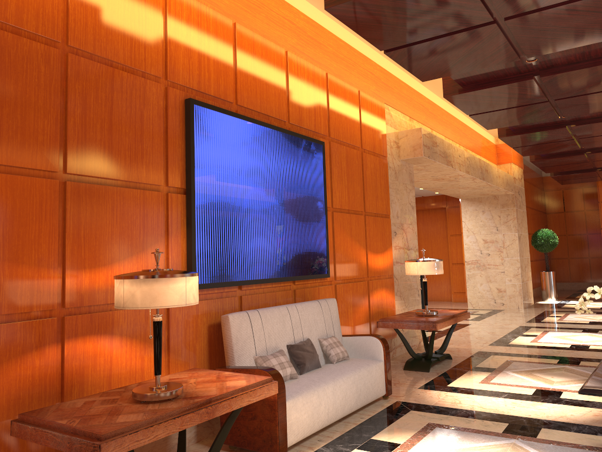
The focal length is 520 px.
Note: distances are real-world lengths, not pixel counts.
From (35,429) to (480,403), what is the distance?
365cm

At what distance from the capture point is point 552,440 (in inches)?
144

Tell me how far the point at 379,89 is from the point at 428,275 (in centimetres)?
930

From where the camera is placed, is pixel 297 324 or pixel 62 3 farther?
pixel 297 324

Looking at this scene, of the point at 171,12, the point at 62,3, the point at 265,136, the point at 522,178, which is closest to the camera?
the point at 62,3

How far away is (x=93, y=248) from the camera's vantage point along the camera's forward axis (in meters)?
3.24

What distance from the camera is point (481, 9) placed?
13.8 ft

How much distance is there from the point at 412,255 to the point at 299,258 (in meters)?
3.19

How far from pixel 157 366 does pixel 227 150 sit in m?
1.99

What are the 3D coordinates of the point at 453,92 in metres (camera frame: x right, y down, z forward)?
(1.89, -1.39, 6.45)

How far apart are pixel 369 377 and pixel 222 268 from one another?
163cm

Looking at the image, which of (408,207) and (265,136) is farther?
(408,207)

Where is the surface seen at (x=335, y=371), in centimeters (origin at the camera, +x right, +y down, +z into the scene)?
(29, 138, 434)

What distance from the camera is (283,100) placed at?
5.15 metres

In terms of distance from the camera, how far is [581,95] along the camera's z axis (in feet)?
21.9

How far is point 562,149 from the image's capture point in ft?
33.3

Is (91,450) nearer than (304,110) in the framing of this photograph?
Yes

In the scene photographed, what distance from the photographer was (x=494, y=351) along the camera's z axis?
7.06 metres

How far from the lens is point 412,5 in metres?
4.09

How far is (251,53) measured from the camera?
4.78 meters

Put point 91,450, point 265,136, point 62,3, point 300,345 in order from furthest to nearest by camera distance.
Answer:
point 265,136, point 300,345, point 62,3, point 91,450

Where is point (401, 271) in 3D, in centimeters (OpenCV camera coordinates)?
(141, 93, 733)

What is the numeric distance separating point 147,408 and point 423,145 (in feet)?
19.1
